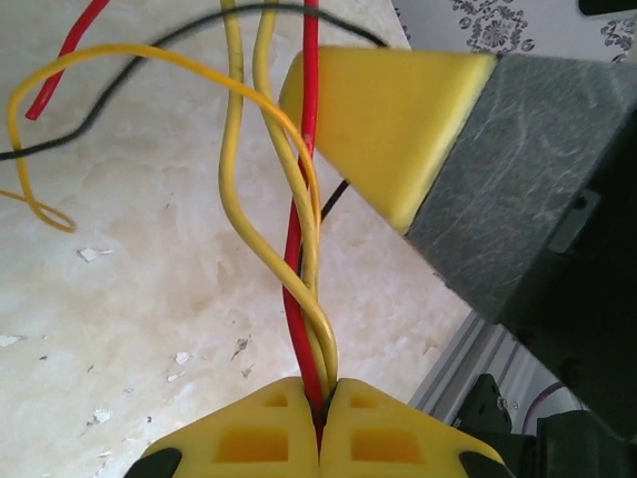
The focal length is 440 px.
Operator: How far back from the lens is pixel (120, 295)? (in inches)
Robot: Around 8.7 inches.
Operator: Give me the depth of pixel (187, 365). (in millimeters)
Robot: Around 238 millimeters.
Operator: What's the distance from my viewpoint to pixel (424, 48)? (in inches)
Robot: Around 23.0 inches.
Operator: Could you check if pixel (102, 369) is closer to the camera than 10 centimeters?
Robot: No.
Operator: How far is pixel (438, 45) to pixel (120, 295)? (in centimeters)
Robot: Around 51.9 centimeters.
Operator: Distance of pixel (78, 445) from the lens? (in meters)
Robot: Around 0.193 meters.
